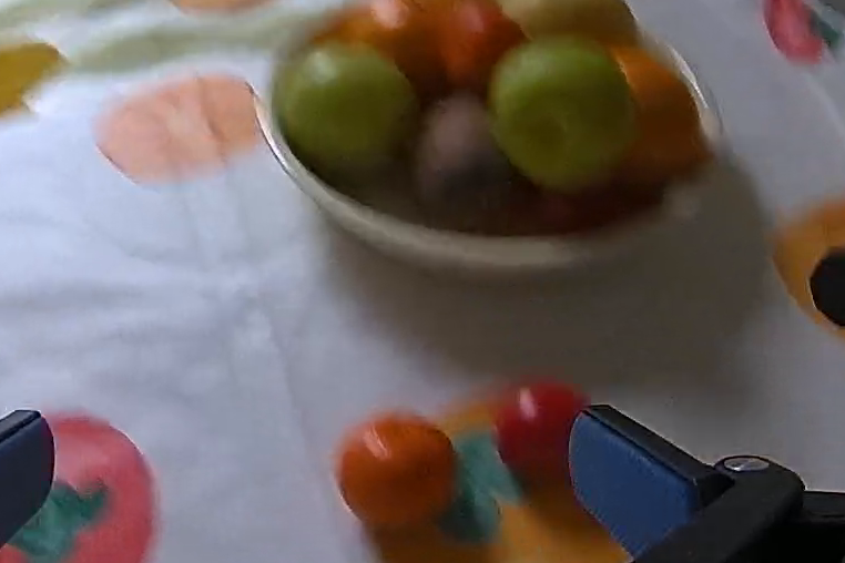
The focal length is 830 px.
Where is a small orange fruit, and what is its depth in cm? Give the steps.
Location: (398, 468)
Edge pixels: (339, 492), (456, 453)
Apparent size = √((456 - 339)² + (492 - 453)²) = 123 px
Real size ≈ 3.6 cm
Distance = focal length × real size / apparent size = 830 × 3.6 / 123 = 24.3 cm
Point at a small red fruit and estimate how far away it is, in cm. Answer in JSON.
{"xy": [537, 423], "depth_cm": 24.4}
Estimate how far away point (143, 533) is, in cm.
24.8
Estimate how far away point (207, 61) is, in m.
0.750
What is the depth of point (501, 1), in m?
0.354
